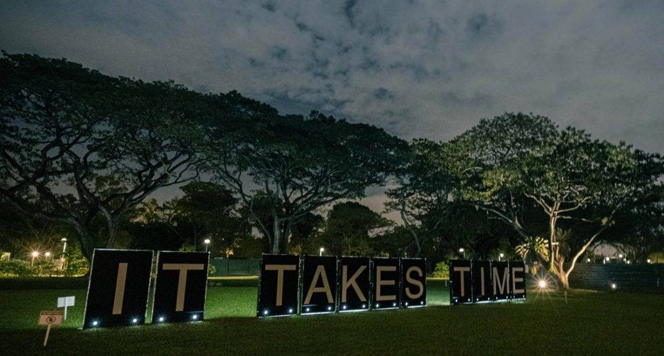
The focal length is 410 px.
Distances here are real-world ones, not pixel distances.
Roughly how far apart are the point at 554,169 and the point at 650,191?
8254 mm

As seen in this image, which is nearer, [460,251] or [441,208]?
[441,208]

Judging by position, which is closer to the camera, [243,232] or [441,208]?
[441,208]

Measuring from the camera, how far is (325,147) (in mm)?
26516

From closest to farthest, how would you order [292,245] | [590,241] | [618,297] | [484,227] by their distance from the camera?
[618,297] → [590,241] → [484,227] → [292,245]

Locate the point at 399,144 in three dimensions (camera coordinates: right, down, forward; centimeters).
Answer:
(493, -243, 2977)

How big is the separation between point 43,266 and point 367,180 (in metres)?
25.1

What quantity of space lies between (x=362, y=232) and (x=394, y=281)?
38582mm

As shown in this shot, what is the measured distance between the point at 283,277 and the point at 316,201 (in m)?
20.2

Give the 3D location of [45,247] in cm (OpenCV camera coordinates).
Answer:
(-3005, 730, 4281)

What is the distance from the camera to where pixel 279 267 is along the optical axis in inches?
425

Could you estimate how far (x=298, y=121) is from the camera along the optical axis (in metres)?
25.5

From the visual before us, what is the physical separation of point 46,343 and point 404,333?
6.45m

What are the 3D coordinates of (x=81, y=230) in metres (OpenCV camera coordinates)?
(-14.62, 3.08, 23.84)

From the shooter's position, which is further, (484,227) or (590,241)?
(484,227)

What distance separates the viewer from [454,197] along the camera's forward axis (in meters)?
34.4

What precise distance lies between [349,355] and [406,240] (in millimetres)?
42908

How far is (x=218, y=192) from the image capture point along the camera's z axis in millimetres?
46125

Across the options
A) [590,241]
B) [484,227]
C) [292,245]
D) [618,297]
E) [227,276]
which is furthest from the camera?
[292,245]

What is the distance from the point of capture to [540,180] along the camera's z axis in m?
25.1

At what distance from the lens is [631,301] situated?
18.8m

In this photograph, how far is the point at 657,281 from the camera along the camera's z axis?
26.9 meters

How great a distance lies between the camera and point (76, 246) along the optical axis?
30.3 m
